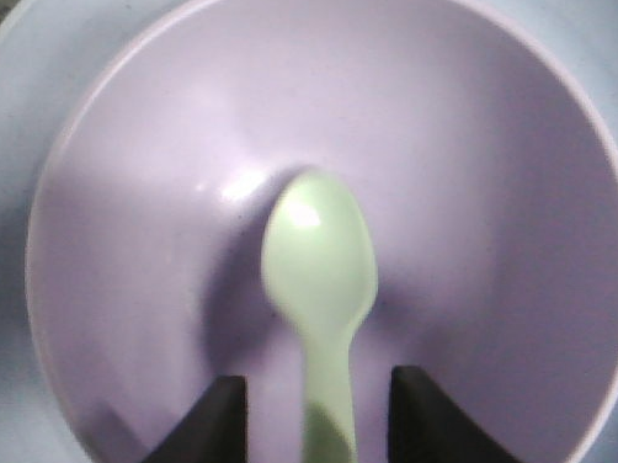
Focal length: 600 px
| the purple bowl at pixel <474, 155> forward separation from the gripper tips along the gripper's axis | 67 mm |
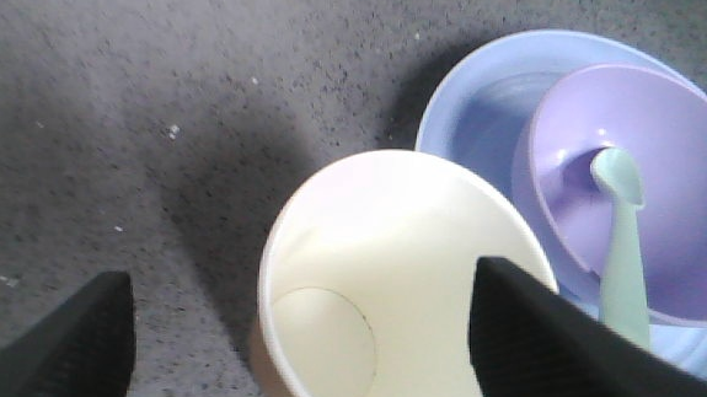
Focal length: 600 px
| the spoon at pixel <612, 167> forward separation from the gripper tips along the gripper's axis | 212 mm |
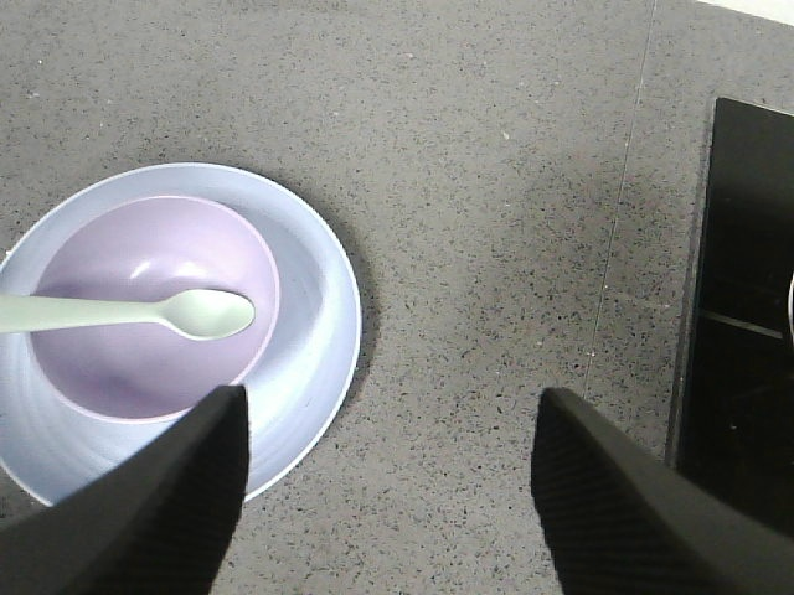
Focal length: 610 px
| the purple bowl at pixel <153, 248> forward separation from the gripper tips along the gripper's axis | 279 mm |
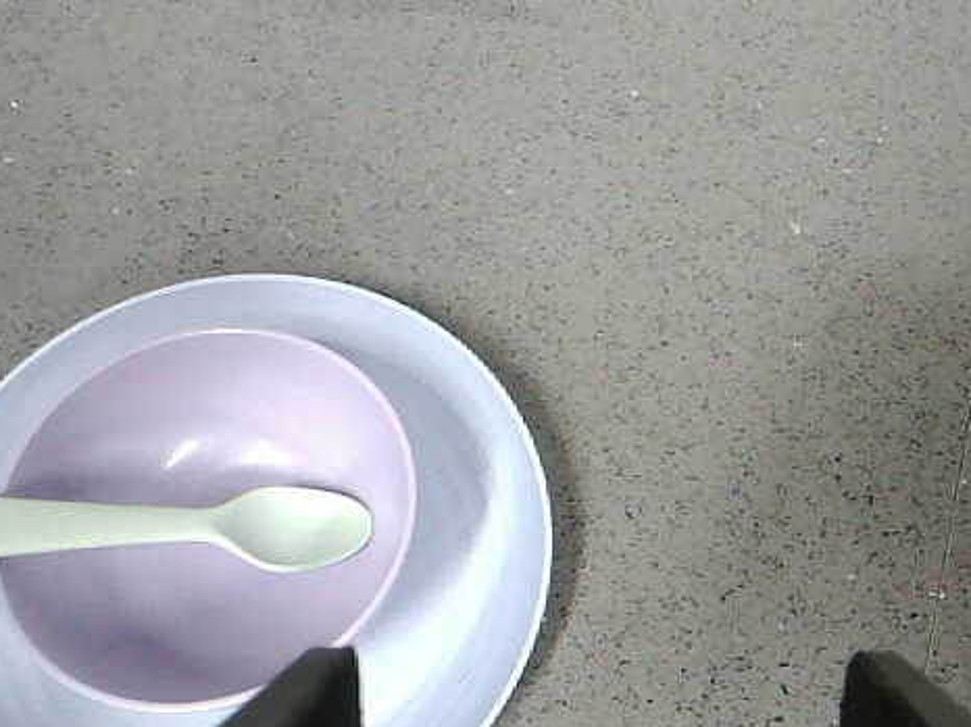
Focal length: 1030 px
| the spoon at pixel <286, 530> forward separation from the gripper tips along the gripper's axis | 249 mm |
